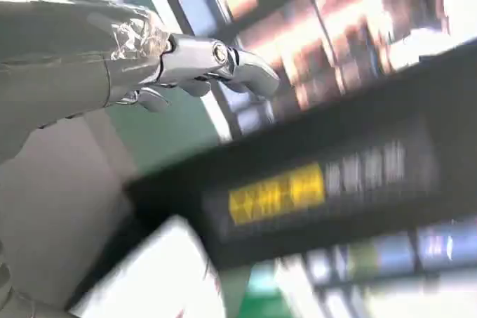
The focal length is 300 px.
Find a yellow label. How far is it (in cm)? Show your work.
Position in the image: (290, 192)
Edges: (229, 210), (323, 181)
Apparent size = √((323 − 229)² + (210 − 181)²) = 98 px
Physical size ≈ 8.7 cm
Distance = focal length × physical size ÷ apparent size = 300 × 8.7 ÷ 98 = 26.6 cm
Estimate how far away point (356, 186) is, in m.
0.223
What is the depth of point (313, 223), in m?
0.247
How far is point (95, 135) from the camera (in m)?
0.316
